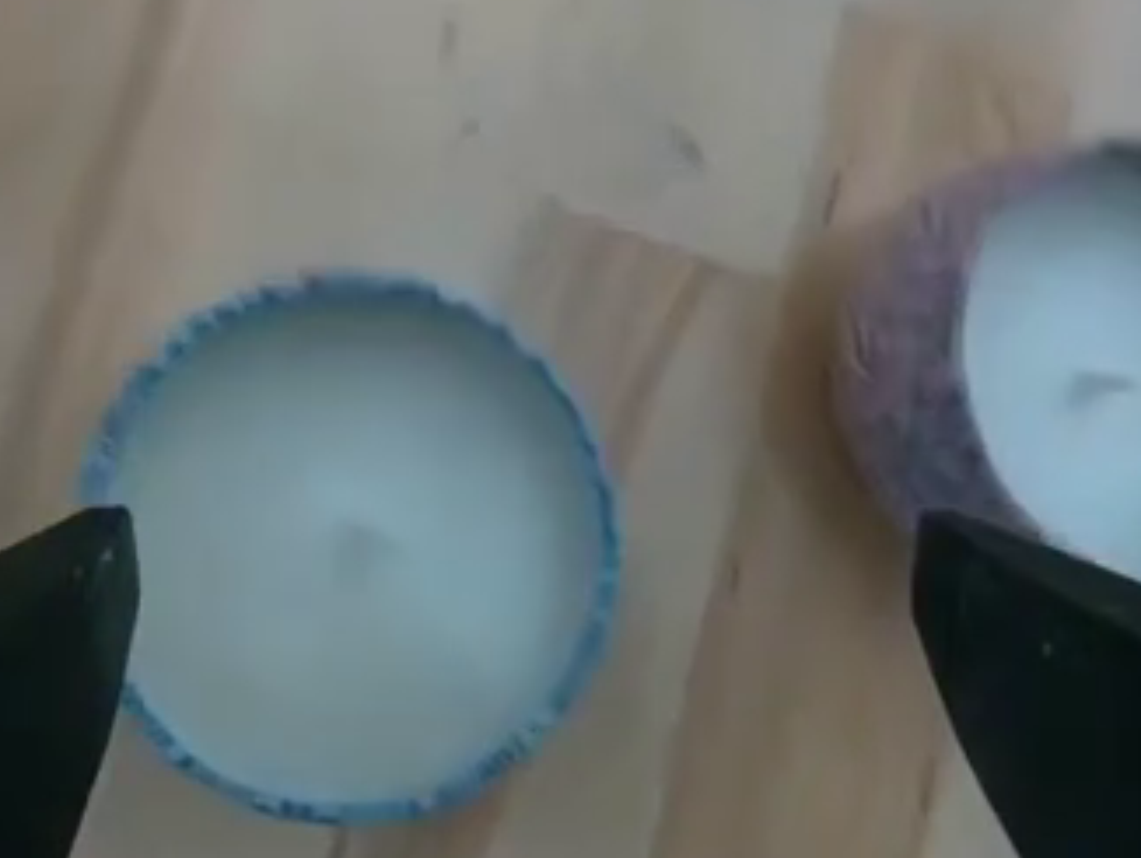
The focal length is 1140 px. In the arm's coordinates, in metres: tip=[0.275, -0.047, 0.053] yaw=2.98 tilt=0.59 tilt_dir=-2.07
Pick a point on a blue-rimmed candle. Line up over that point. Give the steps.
Blue-rimmed candle: pixel (348, 544)
Going straight down, the gripper lands at: (486, 565)
Offset right in the image ≈ -0.016 m
Offset up in the image ≈ 0.003 m
Image right, in the arm's axes = (cos(yaw), sin(yaw)) = (cos(2.98), sin(2.98)) = (-0.987, 0.161)
Image up, in the arm's axes = (-sin(yaw), cos(yaw)) = (-0.161, -0.987)
Move = offset right × image right + offset up × image up = -0.016 × (-0.987, 0.161) + 0.003 × (-0.161, -0.987) = (0.015, -0.006) m
Goal = tip + move = (0.275, -0.047) + (0.015, -0.006) = (0.290, -0.053) m
Distance to move = √(0.015² + (-0.006)²) = 0.016 m
Lined up already (within 0.02 m)? 0.016 < 0.02, so yes
